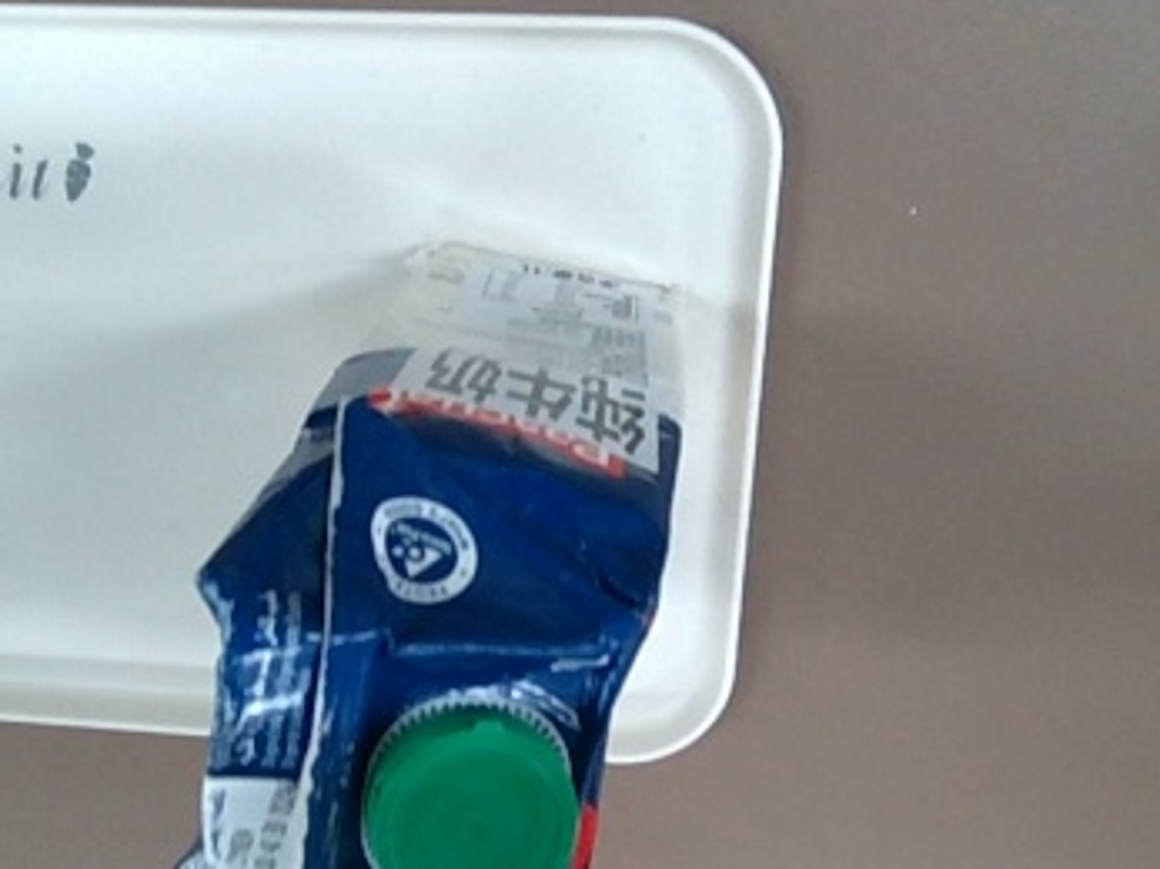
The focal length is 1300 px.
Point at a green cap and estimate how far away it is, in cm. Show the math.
Position in the image: (473, 810)
Edges: (366, 827), (576, 827)
Span in pixels = 576 - 366 = 210 px
True span: about 3.0 cm
Distance = focal length * true span / span in pixels = 1300 * 3.0 / 210 = 18.6 cm
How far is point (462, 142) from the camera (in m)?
0.349
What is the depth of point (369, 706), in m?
0.184
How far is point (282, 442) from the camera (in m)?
0.387
